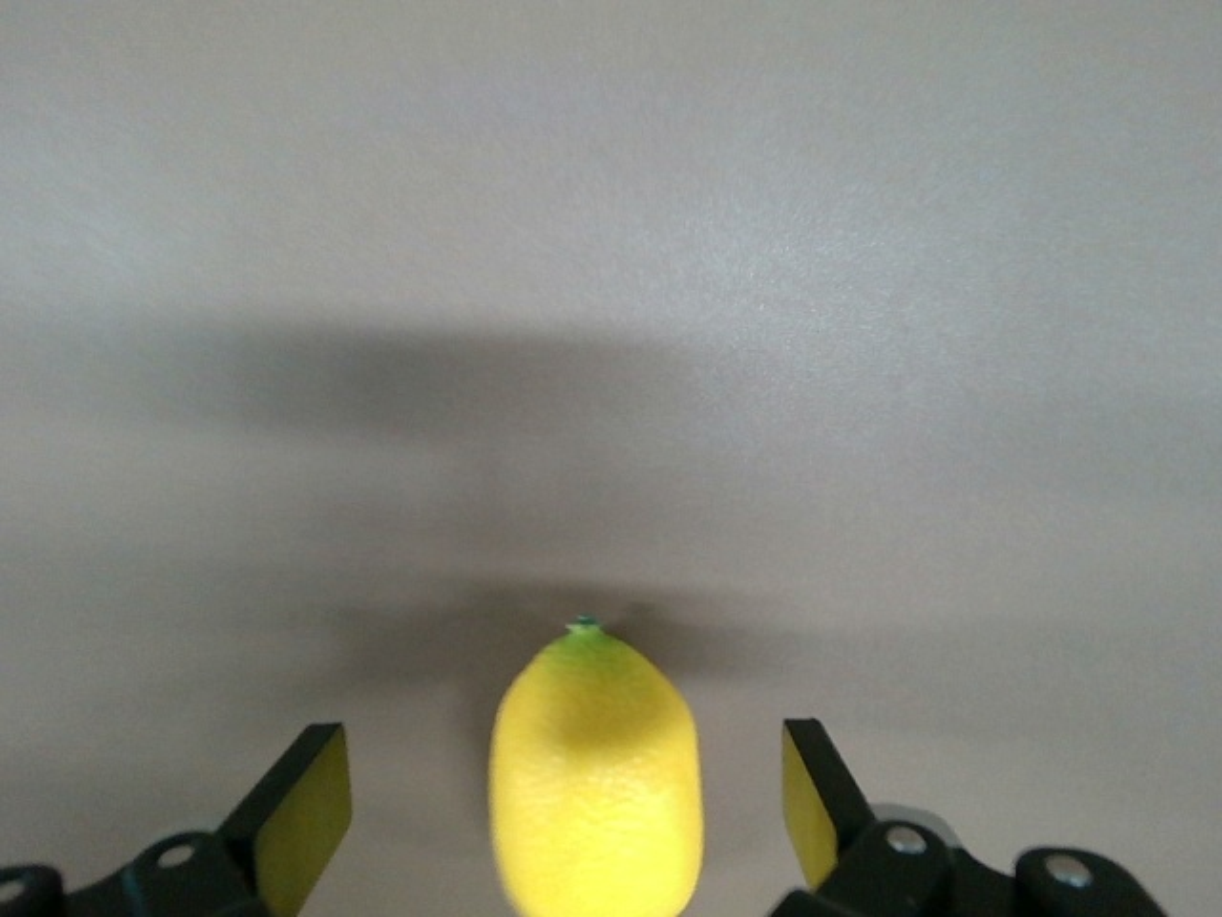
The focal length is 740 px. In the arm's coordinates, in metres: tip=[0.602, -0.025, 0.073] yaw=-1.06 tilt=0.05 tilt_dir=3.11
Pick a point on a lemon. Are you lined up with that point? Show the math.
Lemon: pixel (594, 772)
Going straight down, the gripper lands at: (580, 645)
Error right in the picture ≈ 0.005 m
Error up in the picture ≈ -0.021 m
Picture right, in the arm's axes = (cos(yaw), sin(yaw)) = (cos(-1.06), sin(-1.06)) = (0.489, -0.872)
Picture up, in the arm's axes = (-sin(yaw), cos(yaw)) = (0.872, 0.489)
Move = error right · picture right + error up · picture up = 0.005 · (0.489, -0.872) + (-0.021) · (0.872, 0.489) = (-0.016, -0.015) m
Target = tip + move = (0.602, -0.025) + (-0.016, -0.015) = (0.586, -0.040) m
Distance to move = √((-0.016)² + (-0.015)²) = 0.022 m
Lined up (within 0.02 m)? 0.022 ≥ 0.02, so no
